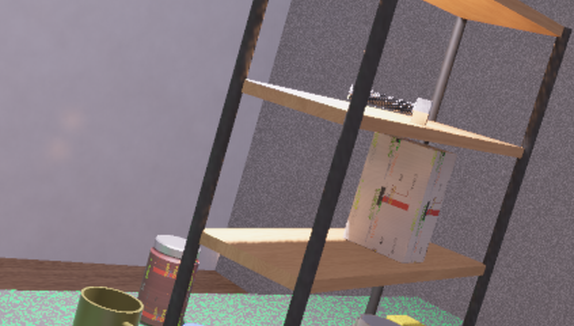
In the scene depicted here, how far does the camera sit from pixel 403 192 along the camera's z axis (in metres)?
1.128

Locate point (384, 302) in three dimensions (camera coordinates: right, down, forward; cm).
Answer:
(19.3, 27.9, 171.5)

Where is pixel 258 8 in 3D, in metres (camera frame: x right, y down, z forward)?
(-0.032, -0.173, 0.931)

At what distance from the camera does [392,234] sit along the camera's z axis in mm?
1133

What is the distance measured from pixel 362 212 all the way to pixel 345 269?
18.2 cm

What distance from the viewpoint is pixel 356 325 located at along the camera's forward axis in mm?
1271

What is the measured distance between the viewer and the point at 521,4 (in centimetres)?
110.9

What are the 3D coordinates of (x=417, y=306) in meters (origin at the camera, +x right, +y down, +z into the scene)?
(0.264, 0.294, 1.763)

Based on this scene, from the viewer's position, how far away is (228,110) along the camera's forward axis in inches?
37.21

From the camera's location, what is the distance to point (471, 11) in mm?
1219

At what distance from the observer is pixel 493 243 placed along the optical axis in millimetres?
1290

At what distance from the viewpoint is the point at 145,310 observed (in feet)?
3.833

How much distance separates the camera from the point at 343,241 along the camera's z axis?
115.7 centimetres
